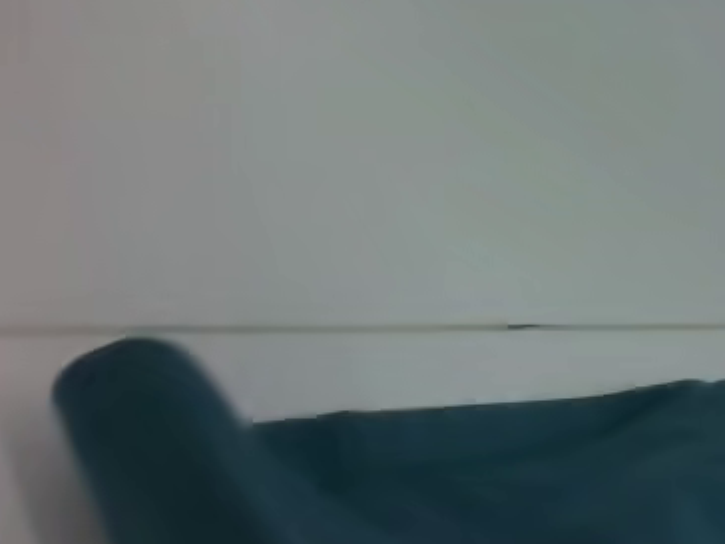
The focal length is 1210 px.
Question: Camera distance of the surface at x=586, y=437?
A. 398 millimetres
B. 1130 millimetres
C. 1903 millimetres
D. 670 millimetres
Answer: A.

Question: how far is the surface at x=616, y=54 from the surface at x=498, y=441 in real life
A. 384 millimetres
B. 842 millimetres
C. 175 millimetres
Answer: A.

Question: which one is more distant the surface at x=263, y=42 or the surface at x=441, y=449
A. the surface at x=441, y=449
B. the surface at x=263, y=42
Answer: B.

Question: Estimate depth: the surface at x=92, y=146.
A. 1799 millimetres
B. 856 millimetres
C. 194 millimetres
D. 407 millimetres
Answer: D.

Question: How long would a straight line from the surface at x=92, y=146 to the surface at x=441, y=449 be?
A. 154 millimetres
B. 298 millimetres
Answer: A.

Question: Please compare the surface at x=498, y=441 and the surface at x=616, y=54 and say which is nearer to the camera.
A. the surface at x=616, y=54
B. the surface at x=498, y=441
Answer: B.

